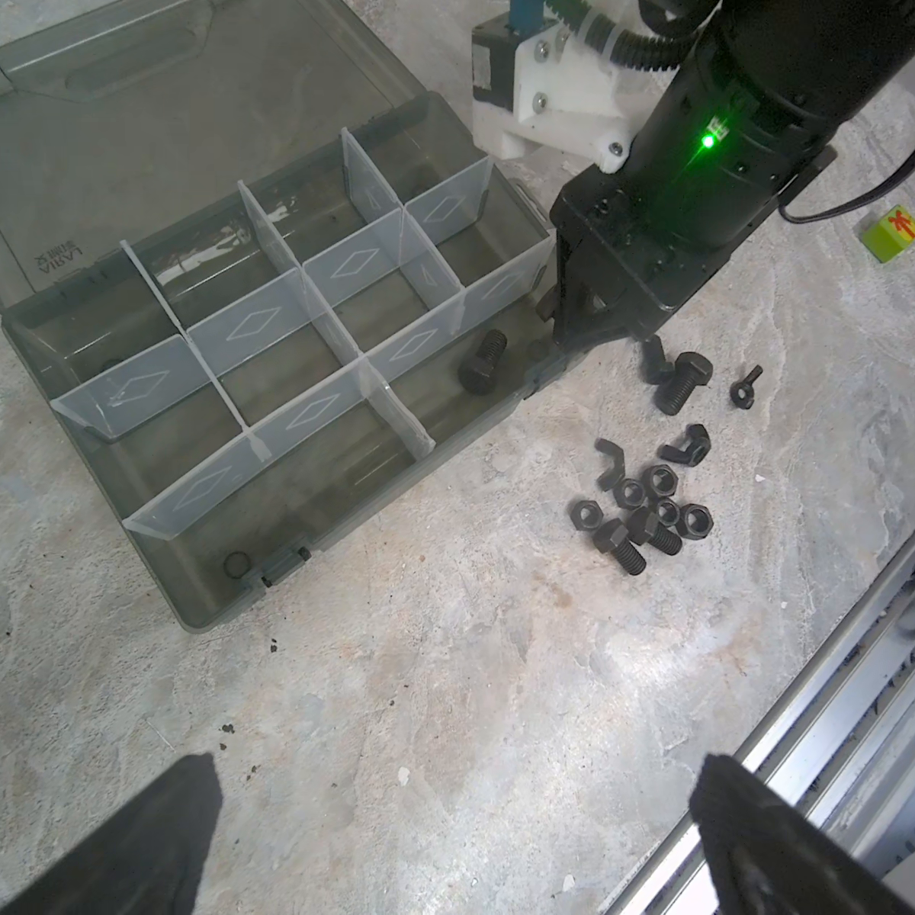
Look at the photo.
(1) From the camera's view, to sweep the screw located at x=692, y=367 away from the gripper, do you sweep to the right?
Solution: yes
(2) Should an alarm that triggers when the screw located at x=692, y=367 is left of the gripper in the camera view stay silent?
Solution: yes
